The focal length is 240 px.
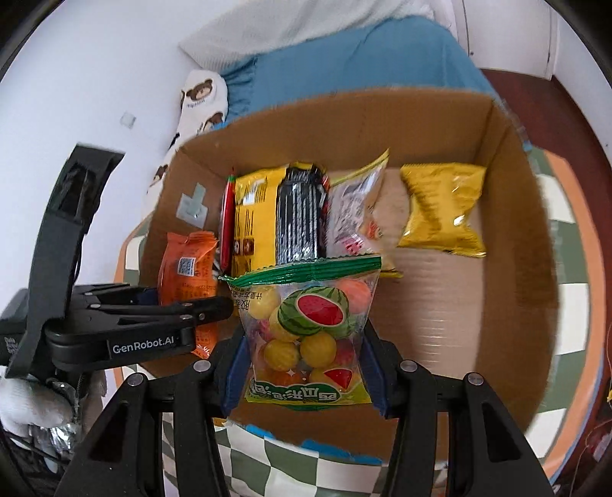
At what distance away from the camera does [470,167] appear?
18.3cm

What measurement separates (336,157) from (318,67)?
1.18 meters

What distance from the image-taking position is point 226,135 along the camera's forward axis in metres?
0.23

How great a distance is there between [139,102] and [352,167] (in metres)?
1.41

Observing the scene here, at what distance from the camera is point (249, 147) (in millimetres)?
248

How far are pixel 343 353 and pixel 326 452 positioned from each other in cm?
7.8

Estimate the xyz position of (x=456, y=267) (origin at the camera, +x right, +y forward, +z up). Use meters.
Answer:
(0.154, 0.202, -0.007)

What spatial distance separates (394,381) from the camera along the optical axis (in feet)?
0.23

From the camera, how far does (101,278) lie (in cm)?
80.1

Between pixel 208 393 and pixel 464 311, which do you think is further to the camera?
pixel 464 311

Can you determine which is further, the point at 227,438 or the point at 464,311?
the point at 227,438

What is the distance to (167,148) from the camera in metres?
1.10

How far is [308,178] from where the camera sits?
0.799 ft

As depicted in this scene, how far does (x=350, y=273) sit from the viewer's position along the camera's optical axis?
3.70 inches

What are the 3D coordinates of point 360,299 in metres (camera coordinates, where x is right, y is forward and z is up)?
(0.023, 0.094, -0.016)

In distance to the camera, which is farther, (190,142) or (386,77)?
(386,77)

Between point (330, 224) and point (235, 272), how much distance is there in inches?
4.81

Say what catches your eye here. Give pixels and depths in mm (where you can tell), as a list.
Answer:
- clear fruit-candy bag [310,328]
- orange packet [187,267]
- box floor [439,306]: 203 mm
